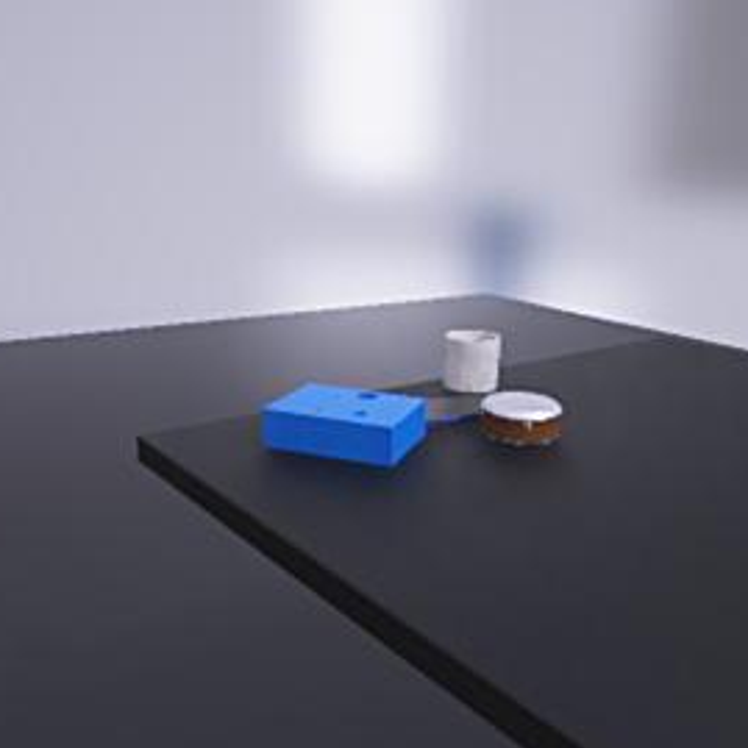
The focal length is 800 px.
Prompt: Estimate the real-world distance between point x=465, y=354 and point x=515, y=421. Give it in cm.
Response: 19.9

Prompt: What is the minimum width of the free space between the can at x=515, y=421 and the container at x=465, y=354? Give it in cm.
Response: 11.3

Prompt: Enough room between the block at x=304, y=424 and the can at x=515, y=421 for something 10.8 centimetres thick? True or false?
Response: false

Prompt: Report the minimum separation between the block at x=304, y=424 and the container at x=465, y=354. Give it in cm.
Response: 17.4

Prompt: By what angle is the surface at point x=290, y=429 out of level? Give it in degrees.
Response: 89

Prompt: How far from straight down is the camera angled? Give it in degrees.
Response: 75

